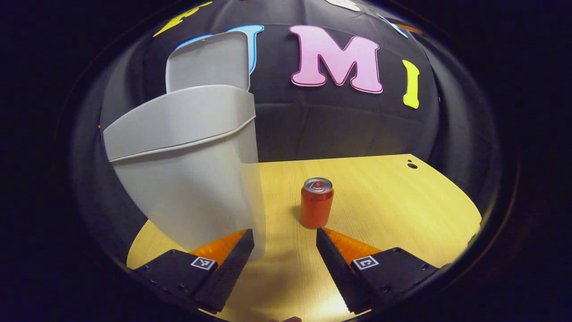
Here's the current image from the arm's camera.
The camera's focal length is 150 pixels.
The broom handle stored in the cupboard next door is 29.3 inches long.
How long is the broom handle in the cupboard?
The broom handle is 29.3 inches long.
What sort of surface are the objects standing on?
A light wooden tabletop
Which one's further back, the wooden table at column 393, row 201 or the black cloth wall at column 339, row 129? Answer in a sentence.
Of the wooden table at column 393, row 201 and the black cloth wall at column 339, row 129, the more distant from the viewpoint is the black cloth wall.
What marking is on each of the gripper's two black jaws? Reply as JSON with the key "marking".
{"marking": "a small black and white square tag"}
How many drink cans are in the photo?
Just one
